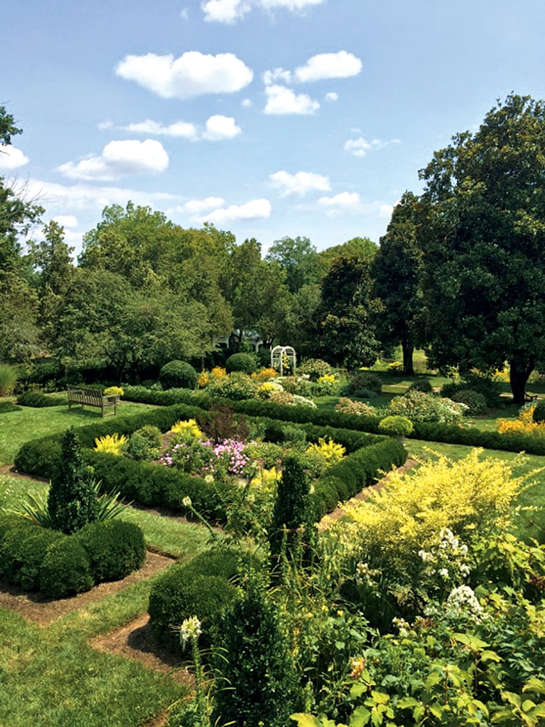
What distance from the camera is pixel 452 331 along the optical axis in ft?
60.1

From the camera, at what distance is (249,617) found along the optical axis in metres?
2.64

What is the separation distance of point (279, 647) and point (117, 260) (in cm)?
3194

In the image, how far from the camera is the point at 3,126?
56.9ft

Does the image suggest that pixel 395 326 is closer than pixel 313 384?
No

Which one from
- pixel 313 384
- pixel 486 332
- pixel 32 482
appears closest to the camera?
pixel 32 482

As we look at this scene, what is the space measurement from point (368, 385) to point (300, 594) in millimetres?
18025

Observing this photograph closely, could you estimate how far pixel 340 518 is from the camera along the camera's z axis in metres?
7.75

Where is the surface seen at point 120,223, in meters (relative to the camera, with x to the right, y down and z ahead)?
(-17.74, -16.25, 55.91)

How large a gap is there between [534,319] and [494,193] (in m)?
4.99

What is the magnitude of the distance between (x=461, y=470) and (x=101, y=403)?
12.3 metres

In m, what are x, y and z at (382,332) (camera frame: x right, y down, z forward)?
(6.10, -1.70, 26.62)

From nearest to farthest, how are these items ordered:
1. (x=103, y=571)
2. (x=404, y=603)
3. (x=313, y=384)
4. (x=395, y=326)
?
1. (x=404, y=603)
2. (x=103, y=571)
3. (x=313, y=384)
4. (x=395, y=326)

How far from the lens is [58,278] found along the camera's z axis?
116 feet

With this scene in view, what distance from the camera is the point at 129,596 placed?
5.45m

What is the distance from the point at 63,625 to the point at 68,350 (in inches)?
694

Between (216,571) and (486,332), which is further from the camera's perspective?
(486,332)

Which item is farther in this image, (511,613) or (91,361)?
(91,361)

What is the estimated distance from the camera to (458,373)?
23.0m

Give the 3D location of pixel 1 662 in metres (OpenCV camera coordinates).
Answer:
(-2.42, 2.67, 4.29)

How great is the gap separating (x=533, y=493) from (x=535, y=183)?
42.4ft

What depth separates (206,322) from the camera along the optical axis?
1012 inches

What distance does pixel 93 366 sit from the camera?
2214 centimetres
